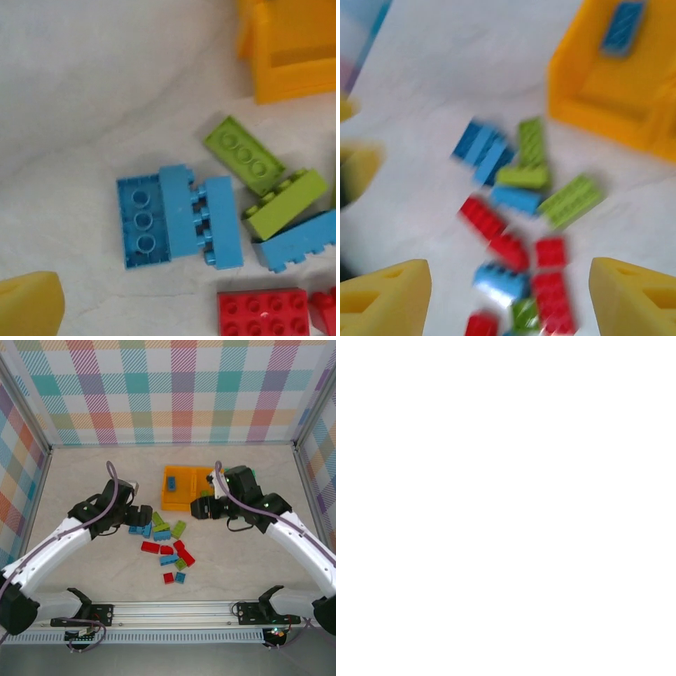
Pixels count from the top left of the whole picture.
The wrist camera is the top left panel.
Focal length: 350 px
Query: Which side of the fingers is the red brick at (262, 315) on, and how far over? A rough figure will do.
Result: 3 centimetres right
Query: find the forward offset of the red brick at (262, 315) from the fingertips along the gripper's pointing direction
A rough figure will do.
Result: 11 centimetres
Query: My camera shows the red brick at (262, 315); should I move up or down in this frame to point straight at it?
Result: Down
